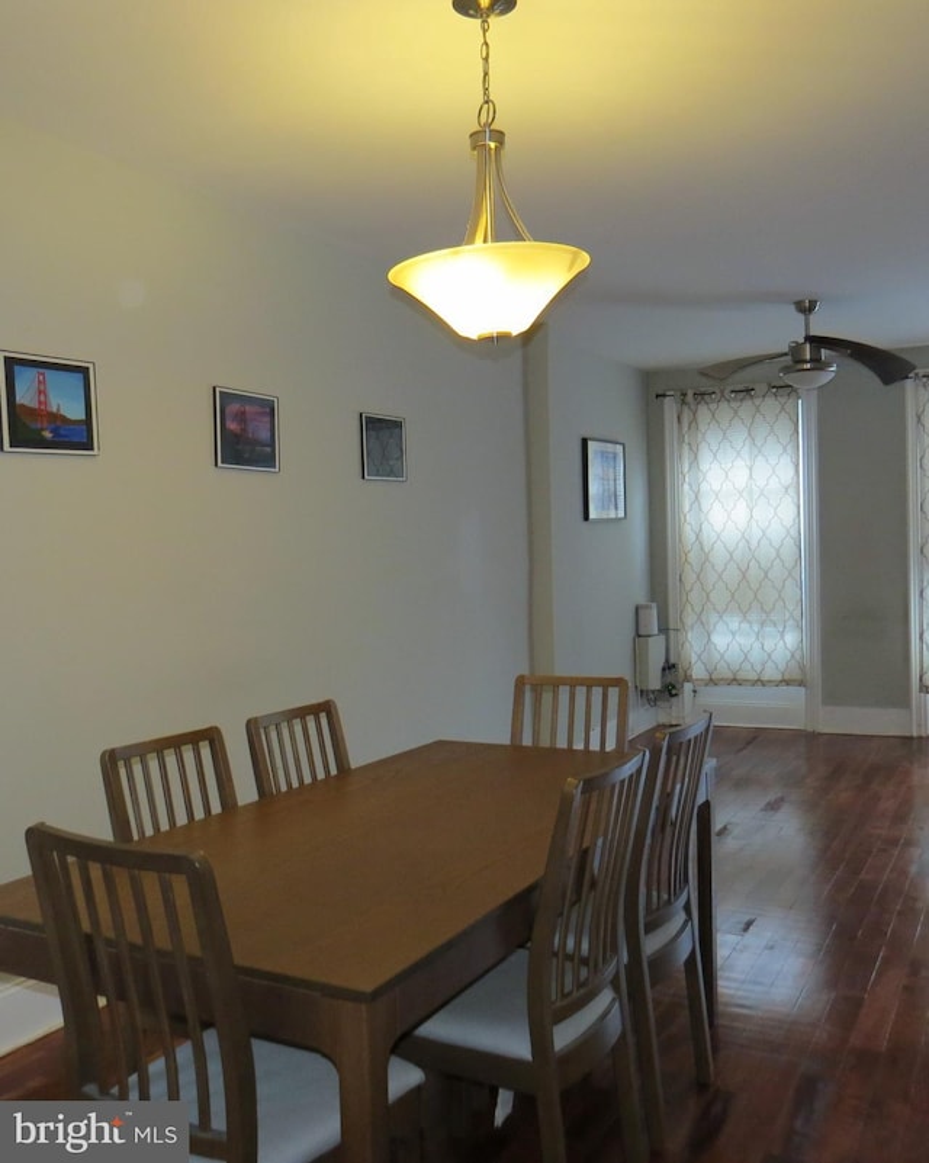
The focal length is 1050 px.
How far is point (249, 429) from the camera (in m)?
3.603
